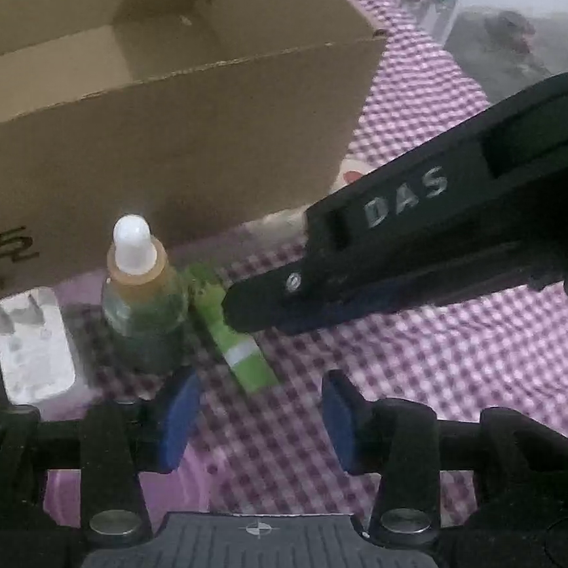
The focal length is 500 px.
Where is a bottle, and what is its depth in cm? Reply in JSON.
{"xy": [145, 292], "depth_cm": 14.7}
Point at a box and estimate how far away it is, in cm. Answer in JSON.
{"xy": [75, 65], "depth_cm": 29.8}
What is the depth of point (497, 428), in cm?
8.6
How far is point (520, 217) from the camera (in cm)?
7.6
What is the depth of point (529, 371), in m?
0.219
